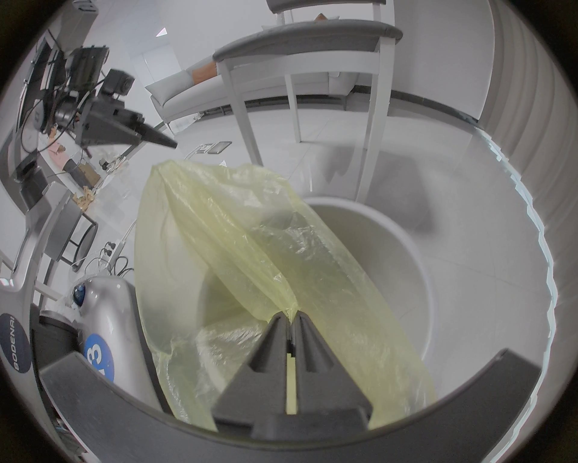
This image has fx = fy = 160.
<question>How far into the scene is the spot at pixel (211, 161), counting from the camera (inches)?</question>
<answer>31.0 in.</answer>
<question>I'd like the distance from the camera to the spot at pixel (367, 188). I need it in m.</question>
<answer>0.387 m.</answer>
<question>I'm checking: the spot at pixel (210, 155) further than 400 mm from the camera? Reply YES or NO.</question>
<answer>YES.</answer>
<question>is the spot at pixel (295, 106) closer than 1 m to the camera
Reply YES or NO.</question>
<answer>YES.</answer>
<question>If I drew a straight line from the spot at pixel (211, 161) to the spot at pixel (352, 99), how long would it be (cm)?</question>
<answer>134.3 cm.</answer>
